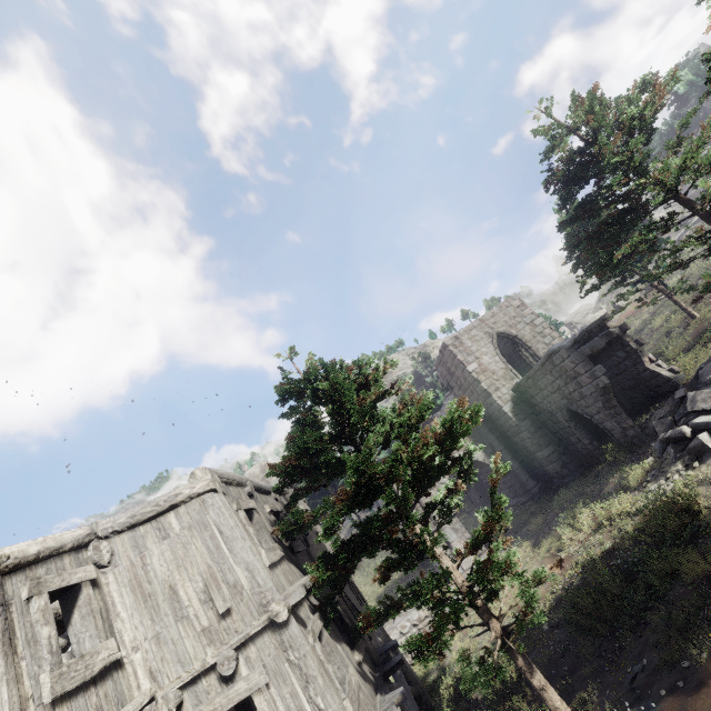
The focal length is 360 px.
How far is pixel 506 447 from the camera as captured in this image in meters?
21.4

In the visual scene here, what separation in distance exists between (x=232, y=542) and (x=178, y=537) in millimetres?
1084

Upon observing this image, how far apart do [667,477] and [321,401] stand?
10803mm

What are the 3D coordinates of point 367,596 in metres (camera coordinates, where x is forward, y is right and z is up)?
(25.06, 0.82, -16.96)

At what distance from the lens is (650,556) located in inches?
354

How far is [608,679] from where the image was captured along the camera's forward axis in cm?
738

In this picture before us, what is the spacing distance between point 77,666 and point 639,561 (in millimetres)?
12053

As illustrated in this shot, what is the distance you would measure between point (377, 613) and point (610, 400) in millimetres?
12546

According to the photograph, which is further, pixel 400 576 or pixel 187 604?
pixel 400 576

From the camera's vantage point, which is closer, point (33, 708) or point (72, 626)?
point (33, 708)

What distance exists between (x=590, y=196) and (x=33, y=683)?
64.1ft

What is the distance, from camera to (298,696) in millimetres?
5492

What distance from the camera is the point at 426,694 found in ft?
41.0

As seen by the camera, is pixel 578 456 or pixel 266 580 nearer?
pixel 266 580

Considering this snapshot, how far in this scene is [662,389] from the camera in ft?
51.3

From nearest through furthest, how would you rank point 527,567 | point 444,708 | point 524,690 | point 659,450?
1. point 524,690
2. point 444,708
3. point 659,450
4. point 527,567

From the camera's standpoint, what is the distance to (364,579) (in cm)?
2886

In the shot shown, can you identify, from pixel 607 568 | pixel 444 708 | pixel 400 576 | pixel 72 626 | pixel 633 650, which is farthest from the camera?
pixel 400 576

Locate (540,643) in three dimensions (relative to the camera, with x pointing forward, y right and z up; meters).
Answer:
(10.08, 5.24, -8.17)

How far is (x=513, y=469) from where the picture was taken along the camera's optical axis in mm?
20609

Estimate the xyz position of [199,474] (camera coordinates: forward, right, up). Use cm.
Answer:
(724, -318, -243)

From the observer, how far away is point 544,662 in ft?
30.5

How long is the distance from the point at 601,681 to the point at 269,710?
700cm
